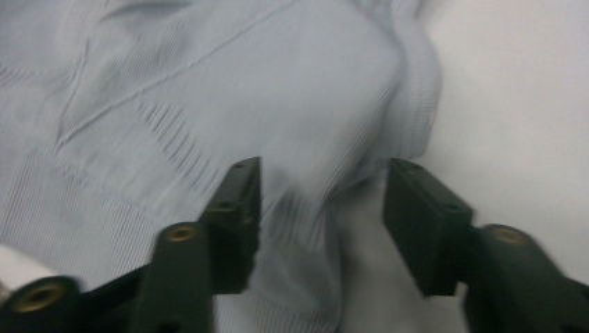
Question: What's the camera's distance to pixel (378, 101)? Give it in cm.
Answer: 10.5

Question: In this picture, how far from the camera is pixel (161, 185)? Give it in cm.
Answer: 14.2

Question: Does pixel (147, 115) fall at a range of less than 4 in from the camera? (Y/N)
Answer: N

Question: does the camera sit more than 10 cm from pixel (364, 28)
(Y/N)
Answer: Y

